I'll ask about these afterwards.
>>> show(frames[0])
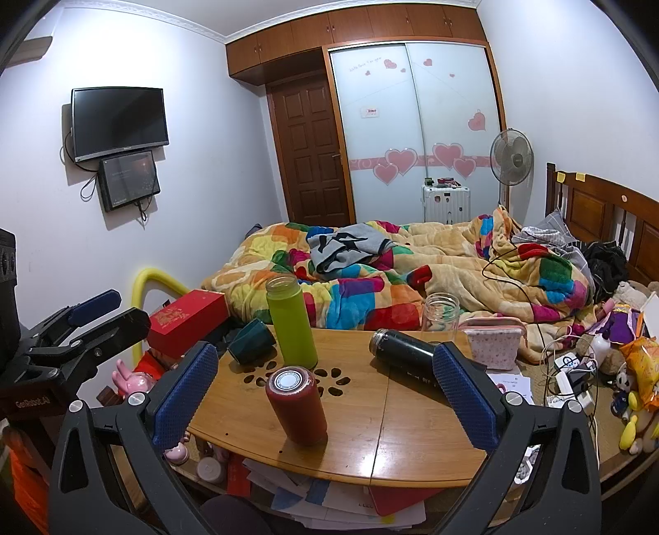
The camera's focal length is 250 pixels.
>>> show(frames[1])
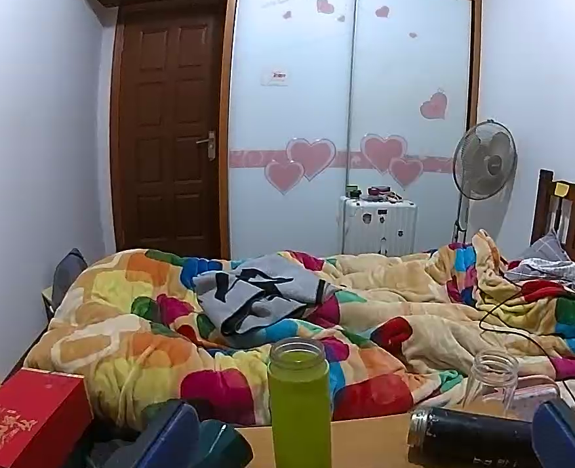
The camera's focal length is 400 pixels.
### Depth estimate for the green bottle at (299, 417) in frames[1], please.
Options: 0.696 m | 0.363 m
0.363 m

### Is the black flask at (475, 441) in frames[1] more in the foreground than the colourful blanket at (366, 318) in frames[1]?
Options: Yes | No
Yes

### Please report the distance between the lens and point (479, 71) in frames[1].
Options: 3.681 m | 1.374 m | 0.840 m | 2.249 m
2.249 m

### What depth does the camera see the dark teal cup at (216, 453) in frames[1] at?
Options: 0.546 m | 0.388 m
0.388 m

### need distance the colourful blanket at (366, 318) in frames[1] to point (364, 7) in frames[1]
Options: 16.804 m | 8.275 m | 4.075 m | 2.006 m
2.006 m

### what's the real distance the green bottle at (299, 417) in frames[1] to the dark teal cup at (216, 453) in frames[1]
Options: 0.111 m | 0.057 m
0.111 m

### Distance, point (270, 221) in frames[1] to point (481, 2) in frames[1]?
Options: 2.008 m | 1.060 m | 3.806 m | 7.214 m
2.008 m

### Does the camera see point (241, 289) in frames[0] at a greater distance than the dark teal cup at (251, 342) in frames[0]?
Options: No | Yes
Yes

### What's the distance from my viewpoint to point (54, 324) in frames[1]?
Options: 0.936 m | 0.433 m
0.936 m

